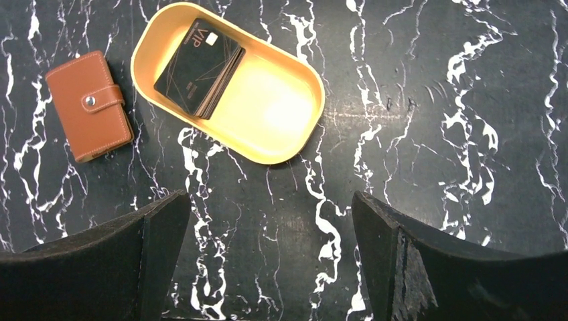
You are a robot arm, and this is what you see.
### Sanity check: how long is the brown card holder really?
10.8 centimeters

